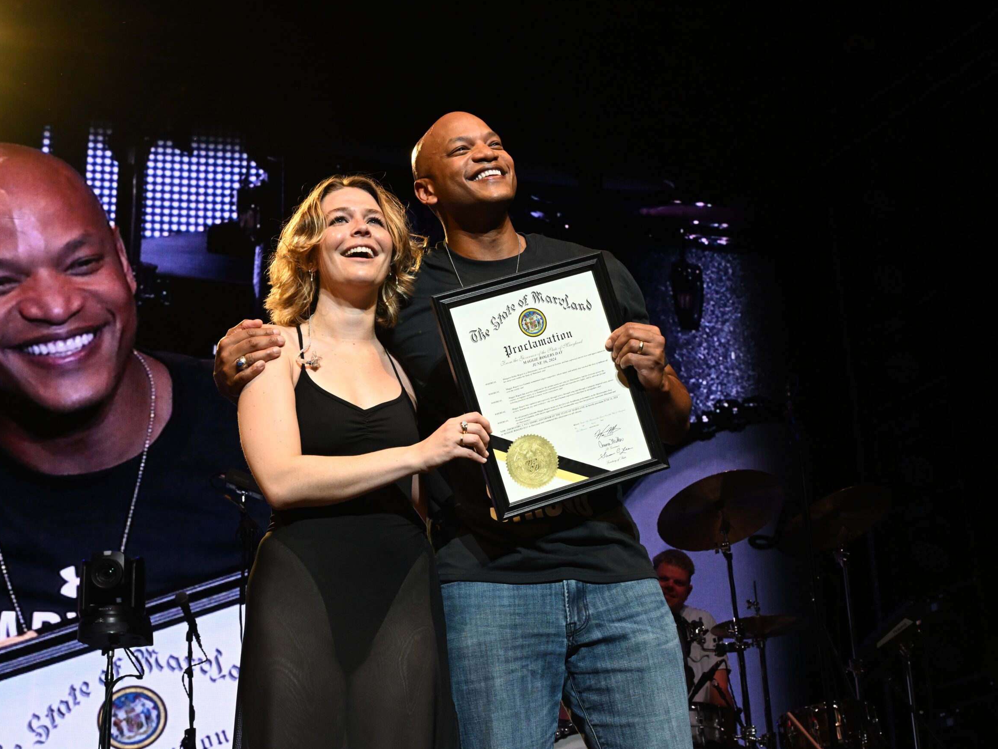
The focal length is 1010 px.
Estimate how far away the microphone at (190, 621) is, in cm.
397.7
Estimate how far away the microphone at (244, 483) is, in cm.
392.6
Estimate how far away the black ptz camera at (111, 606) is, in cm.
368.6
